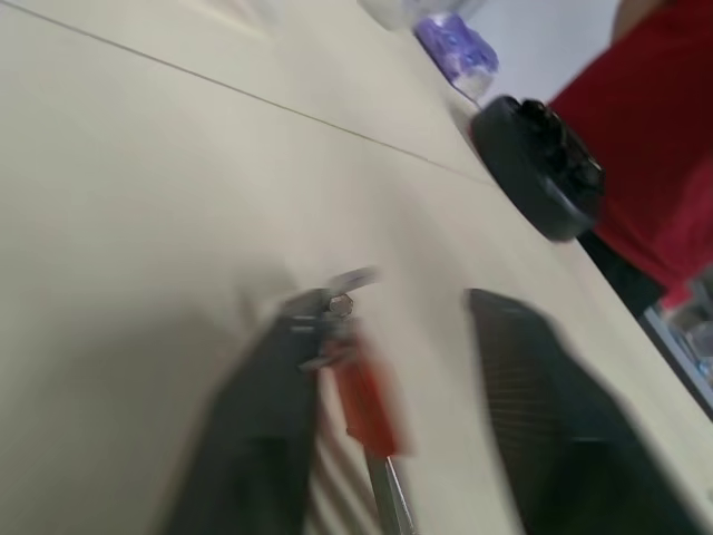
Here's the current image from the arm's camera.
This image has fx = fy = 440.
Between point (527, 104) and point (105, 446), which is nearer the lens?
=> point (105, 446)
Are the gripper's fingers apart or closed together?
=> The gripper's fingers are apart, with a gap between them.
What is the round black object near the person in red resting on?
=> The pale tabletop
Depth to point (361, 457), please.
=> 11.8 cm
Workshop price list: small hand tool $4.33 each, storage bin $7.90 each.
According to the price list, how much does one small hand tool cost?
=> $4.33
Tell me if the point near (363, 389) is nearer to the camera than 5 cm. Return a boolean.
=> false
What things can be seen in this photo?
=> A pale table, two dark gripper fingers, a red-orange object with metal parts, a round black object, a purple and white item, and someone in red clothing.
